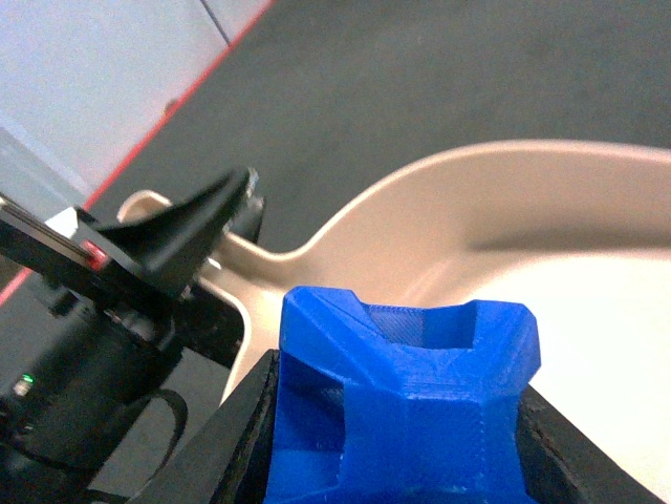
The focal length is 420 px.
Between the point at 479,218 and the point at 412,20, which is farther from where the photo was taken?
the point at 412,20

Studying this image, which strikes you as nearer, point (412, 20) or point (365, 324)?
point (365, 324)

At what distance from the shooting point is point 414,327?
87 millimetres

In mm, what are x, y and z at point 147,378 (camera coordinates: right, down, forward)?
(-98, 59, 210)

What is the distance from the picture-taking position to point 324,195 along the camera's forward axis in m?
0.598

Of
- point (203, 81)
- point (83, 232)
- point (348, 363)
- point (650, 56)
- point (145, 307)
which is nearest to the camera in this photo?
point (348, 363)

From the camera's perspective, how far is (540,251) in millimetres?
217

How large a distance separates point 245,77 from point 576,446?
110.3 cm

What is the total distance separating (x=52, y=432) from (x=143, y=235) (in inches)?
3.68

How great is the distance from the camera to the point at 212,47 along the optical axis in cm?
114.2

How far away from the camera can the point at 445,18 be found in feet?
2.549

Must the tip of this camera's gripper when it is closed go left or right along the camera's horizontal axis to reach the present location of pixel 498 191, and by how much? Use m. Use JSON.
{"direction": "right", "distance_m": 0.069}

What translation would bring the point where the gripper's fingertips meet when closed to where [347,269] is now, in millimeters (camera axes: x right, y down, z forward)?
(-6, -19, 114)

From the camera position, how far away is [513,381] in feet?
0.234

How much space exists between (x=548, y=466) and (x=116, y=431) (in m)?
0.201

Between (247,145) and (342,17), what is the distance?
450mm

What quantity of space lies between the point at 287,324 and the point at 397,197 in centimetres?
15.4

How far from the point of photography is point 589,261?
20.5cm

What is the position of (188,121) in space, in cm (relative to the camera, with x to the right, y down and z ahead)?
(-35.9, -32.7, 97.7)

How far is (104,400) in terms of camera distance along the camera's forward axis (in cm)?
19.6

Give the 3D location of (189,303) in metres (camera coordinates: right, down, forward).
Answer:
(-0.078, 0.022, 0.214)

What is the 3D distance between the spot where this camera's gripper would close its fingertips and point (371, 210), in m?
0.130

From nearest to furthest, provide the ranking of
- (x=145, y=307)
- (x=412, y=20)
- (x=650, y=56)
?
1. (x=145, y=307)
2. (x=650, y=56)
3. (x=412, y=20)

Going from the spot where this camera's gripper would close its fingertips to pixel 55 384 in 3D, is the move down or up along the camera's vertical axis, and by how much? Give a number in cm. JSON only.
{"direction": "down", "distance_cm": 3.2}

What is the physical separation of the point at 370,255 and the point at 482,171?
0.069 metres

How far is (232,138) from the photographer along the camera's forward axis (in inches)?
33.18

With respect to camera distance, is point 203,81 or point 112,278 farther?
point 203,81
